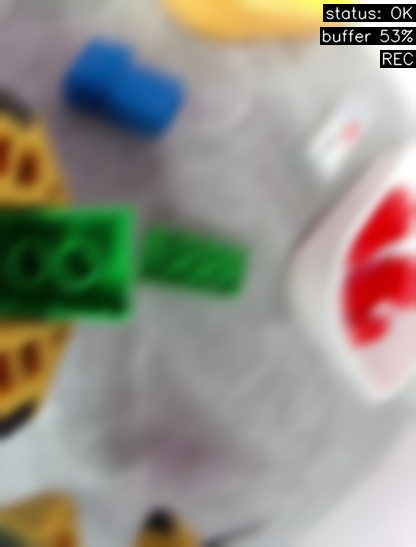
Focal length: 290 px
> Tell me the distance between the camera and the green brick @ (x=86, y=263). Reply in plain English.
The range from the camera to the green brick @ (x=86, y=263) is 7.8 cm.
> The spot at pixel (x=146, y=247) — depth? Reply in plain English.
Along the camera's viewing axis, the spot at pixel (x=146, y=247) is 15.7 cm out.
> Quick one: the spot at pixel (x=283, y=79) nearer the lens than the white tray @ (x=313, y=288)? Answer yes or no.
no
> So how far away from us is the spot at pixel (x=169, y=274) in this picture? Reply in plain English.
Measured from the camera, the spot at pixel (x=169, y=274) is 16.3 cm away.
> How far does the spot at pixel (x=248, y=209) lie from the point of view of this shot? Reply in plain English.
The spot at pixel (x=248, y=209) lies at roughly 20.1 cm from the camera.
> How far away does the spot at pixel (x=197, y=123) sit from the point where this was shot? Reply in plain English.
The distance from the camera to the spot at pixel (x=197, y=123) comes out to 18.5 cm.
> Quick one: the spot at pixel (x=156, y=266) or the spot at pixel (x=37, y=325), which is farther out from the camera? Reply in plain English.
Given the spot at pixel (x=37, y=325) and the spot at pixel (x=156, y=266), the farther one from the lens is the spot at pixel (x=156, y=266).
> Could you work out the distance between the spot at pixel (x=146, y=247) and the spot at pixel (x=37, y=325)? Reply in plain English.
The Euclidean distance from the spot at pixel (x=146, y=247) to the spot at pixel (x=37, y=325) measures 9.5 cm.
